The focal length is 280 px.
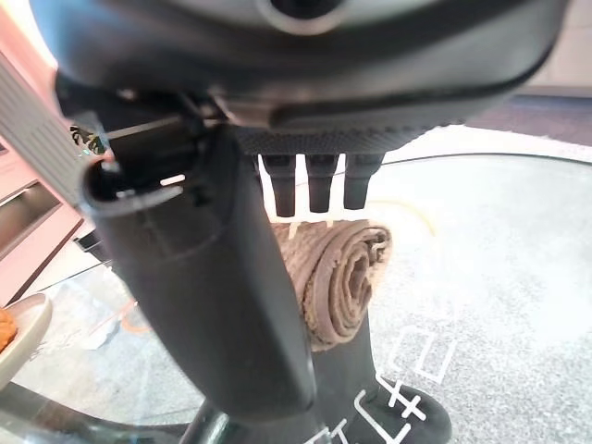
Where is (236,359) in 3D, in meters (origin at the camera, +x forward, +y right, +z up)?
(0.082, -0.017, -0.038)

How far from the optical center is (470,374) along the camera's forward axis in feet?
1.36

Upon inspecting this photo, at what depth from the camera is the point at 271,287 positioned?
0.08 m

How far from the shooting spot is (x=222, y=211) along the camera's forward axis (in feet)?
0.21

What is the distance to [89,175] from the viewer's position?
0.198 ft

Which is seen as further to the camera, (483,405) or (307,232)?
(483,405)

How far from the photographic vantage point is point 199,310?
2.81 inches

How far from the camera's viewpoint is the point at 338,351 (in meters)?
0.13

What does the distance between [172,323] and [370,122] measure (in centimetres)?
6.9

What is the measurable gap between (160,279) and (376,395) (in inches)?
5.42

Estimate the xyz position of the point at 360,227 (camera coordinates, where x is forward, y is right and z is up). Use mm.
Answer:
(119, 28, 2)

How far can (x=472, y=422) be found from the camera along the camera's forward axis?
376mm

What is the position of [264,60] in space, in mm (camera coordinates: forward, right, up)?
(47, -5, 29)

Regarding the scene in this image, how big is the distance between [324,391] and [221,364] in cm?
7.3

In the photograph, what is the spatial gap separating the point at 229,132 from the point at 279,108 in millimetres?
15

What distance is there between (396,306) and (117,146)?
0.57 meters

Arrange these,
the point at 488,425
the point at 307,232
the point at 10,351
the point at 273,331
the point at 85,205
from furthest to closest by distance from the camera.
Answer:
1. the point at 488,425
2. the point at 10,351
3. the point at 307,232
4. the point at 273,331
5. the point at 85,205

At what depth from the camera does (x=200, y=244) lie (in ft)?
0.21

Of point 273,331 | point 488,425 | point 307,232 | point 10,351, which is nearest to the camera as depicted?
point 273,331

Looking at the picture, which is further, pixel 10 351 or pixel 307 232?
pixel 10 351

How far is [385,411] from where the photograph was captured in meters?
0.15

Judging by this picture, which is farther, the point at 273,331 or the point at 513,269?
the point at 513,269

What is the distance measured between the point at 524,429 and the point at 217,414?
422 millimetres
